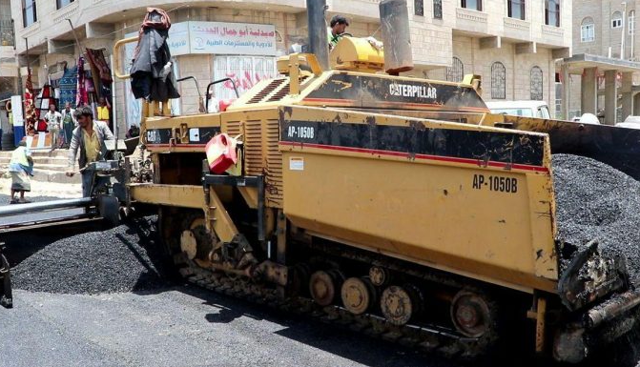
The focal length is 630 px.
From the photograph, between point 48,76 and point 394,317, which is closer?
point 394,317

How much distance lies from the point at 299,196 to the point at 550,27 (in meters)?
26.7

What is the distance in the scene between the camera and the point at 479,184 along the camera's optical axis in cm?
356

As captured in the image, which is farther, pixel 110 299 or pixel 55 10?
pixel 55 10

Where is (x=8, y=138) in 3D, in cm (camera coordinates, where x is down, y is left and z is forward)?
(-179, 1245, 2521)

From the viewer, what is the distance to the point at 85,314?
204 inches

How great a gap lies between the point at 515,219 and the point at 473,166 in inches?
14.8

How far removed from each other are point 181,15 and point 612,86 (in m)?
22.0

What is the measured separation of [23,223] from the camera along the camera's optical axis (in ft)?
21.5

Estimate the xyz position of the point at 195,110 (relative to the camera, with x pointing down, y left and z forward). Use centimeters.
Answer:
(-204, 347, 1760)

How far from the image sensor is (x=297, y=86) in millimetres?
4901

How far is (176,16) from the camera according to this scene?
683 inches

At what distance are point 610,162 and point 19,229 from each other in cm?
543

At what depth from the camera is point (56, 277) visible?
19.5 feet

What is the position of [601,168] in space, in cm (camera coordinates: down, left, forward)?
(-11, -201, 456)

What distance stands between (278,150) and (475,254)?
70.2 inches

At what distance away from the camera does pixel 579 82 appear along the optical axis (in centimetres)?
4152

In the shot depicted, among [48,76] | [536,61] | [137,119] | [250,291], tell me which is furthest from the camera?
[536,61]

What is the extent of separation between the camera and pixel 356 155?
13.6 feet

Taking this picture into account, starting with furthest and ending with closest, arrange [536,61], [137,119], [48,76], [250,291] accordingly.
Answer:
[536,61], [48,76], [137,119], [250,291]

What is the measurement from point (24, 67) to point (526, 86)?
21.3m

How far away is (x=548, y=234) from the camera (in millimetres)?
3279

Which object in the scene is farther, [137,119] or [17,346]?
[137,119]
